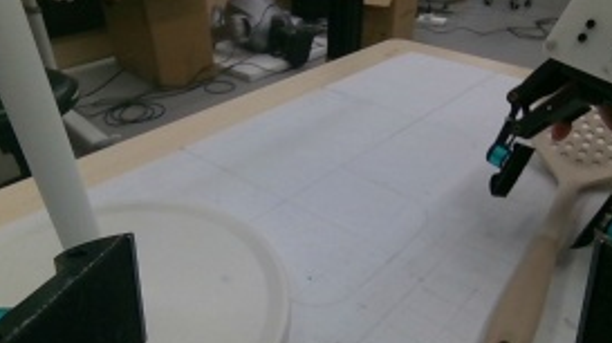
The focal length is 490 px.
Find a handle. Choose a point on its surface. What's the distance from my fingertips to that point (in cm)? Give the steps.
Where the fingertips would meet: at (353, 263), depth ≈ 11.4 cm
Handle: at (514, 314), depth ≈ 26.7 cm
Ahead = object depth − fingertip depth = 26.7 − 11.4 = 15.3 cm
Right of the fingertips ≈ 10.2 cm
Down from the fingertips ≈ 3.9 cm
Distance = √(ahead² + right² + down²) = √(15.3² + 10.2² + 3.9²) = 18.8 cm
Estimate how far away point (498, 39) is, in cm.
315.3
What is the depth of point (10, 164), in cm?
168.5
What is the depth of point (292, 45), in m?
2.43
